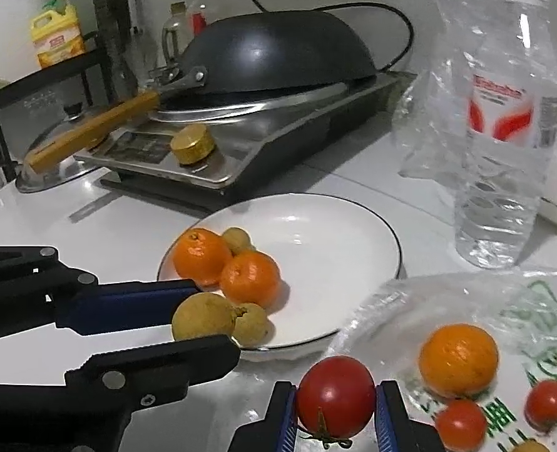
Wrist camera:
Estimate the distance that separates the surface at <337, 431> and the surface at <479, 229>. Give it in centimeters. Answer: ~22.7 centimetres
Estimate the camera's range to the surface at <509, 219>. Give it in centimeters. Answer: Depth: 25.1 centimetres.
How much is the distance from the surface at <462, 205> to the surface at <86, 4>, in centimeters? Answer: 117.1 centimetres or so.
